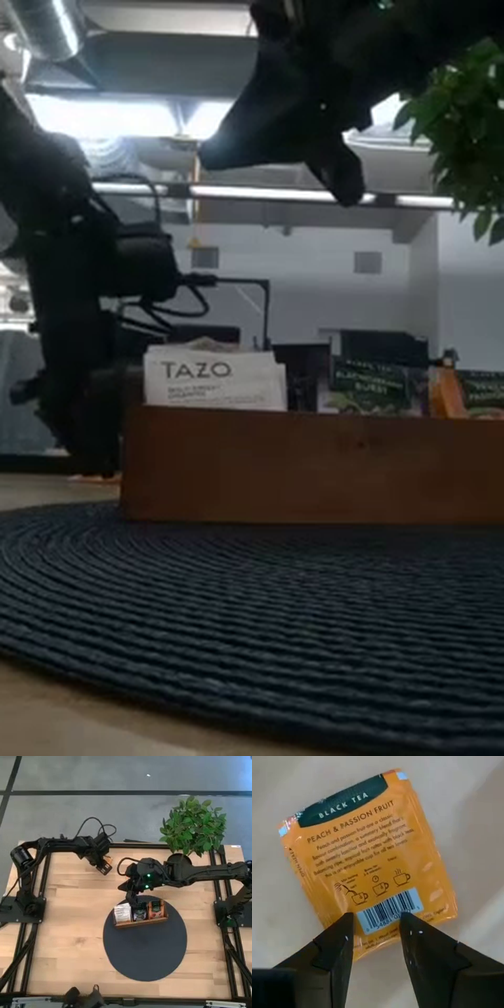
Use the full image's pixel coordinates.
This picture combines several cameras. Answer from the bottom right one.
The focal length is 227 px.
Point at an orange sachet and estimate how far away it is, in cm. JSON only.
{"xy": [367, 861], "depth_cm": 8.5}
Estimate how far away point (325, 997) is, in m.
0.056
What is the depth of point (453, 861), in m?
0.085
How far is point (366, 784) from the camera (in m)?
0.081
